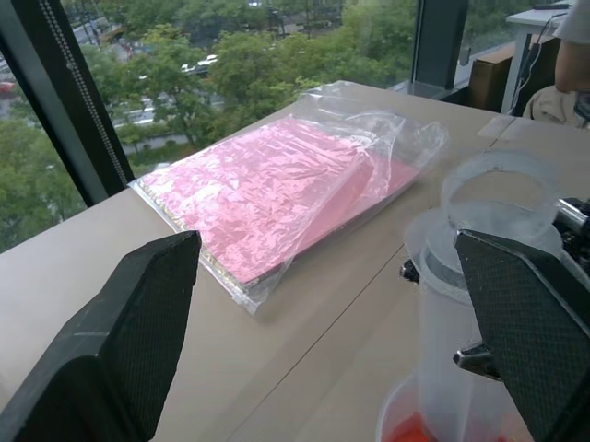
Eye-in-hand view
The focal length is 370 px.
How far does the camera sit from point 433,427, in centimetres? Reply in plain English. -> The distance from the camera to point 433,427 is 19.8cm.
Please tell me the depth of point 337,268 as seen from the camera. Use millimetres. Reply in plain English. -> In camera coordinates, point 337,268 has a depth of 375mm.
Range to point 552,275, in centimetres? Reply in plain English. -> From the lens, point 552,275 is about 6.8cm away.
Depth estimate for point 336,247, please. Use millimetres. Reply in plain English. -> From where the picture was taken, point 336,247 is about 400mm away.
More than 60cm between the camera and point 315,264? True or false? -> False.
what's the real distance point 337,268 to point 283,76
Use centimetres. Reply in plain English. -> The 3D distance between point 337,268 and point 283,76 comes to 102.9cm.
